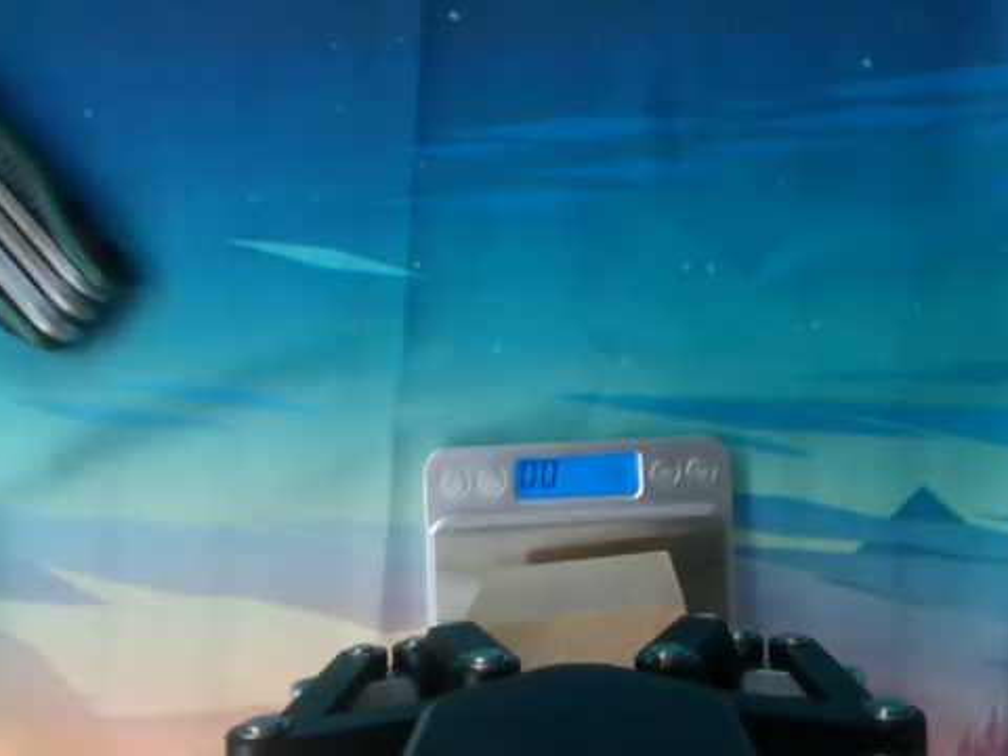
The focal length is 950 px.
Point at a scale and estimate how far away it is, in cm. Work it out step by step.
Position in the image: (530, 502)
Endpoints: (427, 533), (730, 528)
Size in the image = sqrt((730 - 427)^2 + (533 - 528)^2) = 303 px
True size: about 10.3 cm
Distance from the camera = focal length * true size / size in the image = 950 * 10.3 / 303 = 32.3 cm
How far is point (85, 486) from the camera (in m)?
0.330
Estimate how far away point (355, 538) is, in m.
0.331
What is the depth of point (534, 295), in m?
0.333
